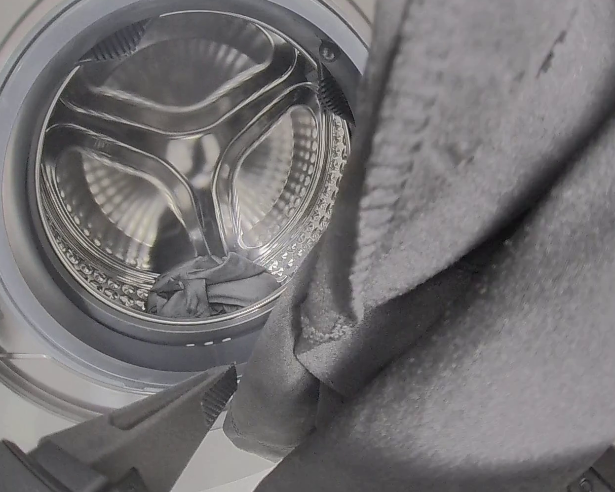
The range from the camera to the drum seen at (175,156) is 377 millimeters.
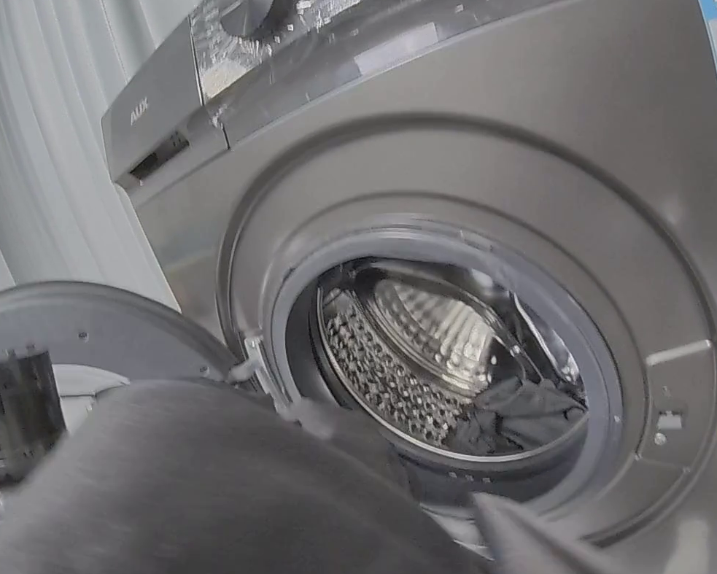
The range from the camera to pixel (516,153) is 193 millimeters.
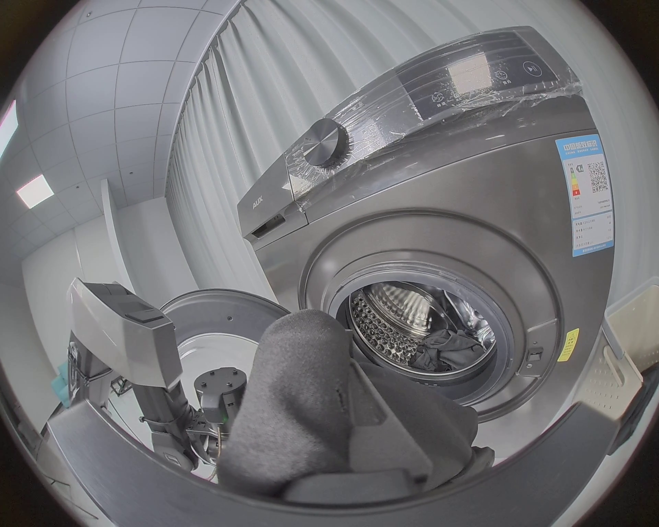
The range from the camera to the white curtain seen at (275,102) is 759 millimeters.
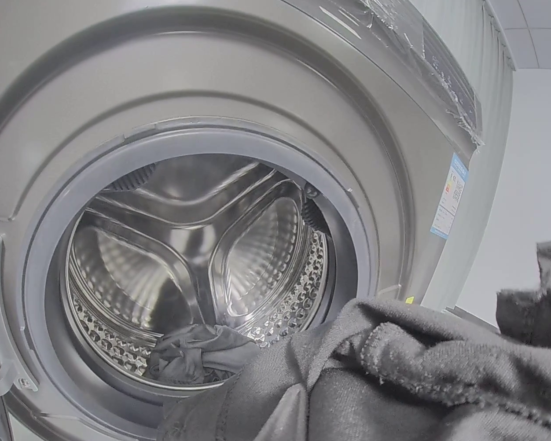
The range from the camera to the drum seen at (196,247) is 432 millimeters.
